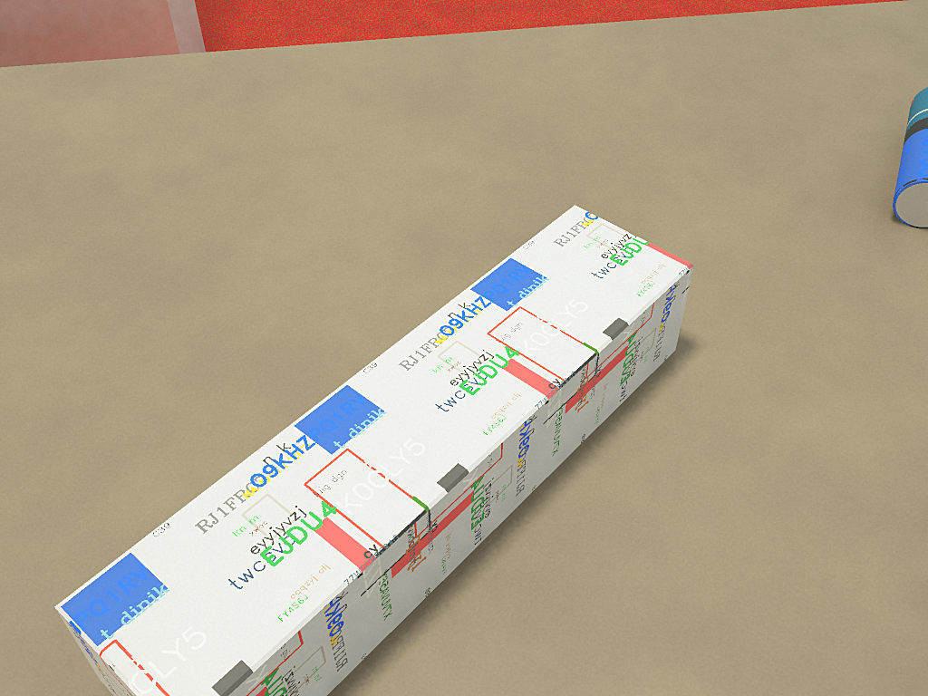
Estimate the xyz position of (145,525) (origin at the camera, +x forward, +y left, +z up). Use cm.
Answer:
(26.7, 8.8, -4.9)

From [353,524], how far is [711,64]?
306mm

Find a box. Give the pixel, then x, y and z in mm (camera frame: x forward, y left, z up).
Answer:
[386, 478], at (231, 19, -31)

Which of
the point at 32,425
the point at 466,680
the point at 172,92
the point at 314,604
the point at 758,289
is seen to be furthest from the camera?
the point at 172,92

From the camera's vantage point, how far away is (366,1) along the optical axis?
2.397 metres

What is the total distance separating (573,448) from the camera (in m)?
0.281

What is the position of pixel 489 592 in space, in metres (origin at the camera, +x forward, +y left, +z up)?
(0.251, -0.007, -0.064)

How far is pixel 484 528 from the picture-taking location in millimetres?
258

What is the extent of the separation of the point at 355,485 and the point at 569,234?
0.110m

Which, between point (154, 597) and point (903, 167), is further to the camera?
point (903, 167)

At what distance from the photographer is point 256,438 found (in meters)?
0.288

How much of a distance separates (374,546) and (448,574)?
0.138ft

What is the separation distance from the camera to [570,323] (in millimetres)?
267

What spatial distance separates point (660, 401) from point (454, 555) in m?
0.087

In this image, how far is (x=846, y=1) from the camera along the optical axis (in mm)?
2380

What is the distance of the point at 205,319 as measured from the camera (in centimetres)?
32.3

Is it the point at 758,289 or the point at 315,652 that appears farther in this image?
the point at 758,289

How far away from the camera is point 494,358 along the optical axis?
0.258m
